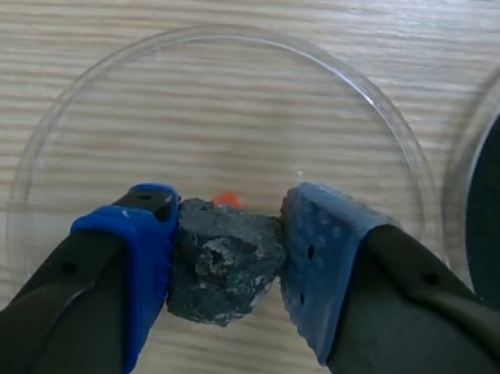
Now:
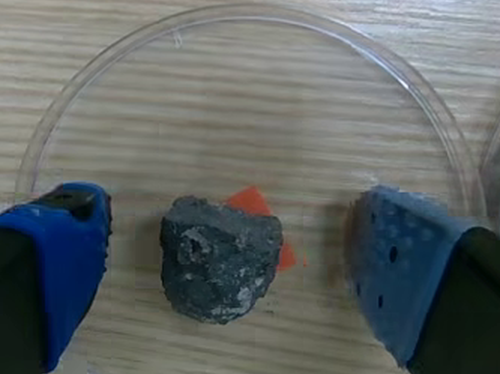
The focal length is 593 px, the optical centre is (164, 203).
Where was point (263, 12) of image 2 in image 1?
[245, 35]
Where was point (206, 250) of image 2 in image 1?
moved
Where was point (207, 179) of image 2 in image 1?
[196, 188]
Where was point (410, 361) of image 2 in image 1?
on the gripper
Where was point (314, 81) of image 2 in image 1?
[292, 98]
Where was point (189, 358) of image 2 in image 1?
[182, 354]
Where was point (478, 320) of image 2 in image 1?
on the gripper
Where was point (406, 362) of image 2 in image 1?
on the gripper
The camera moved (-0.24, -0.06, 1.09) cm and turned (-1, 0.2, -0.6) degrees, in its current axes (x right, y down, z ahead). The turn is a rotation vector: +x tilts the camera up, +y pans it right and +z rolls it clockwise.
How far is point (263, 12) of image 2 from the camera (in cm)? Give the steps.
In image 1: (245, 35)
Lens distortion: small
Corrected for the turn = (245, 35) rotated by (1, -0.2, 0.6) degrees = (245, 25)
Parallax in x = 245 - 263 = -18 px
Pixels from centre = 245 - 164 = 81 px
Depth = (focal length * move right - pixels from centre * move ahead) / parallax = (593 * (-0.24) - 81 * 1.09) / (-18) = (-142.32 - 88.29) / (-18) = -230.61 / (-18) = 12.8 cm
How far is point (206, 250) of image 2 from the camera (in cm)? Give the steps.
In image 1: it moved, so can't triangulate
Estimated depth ≈ 10.7 cm
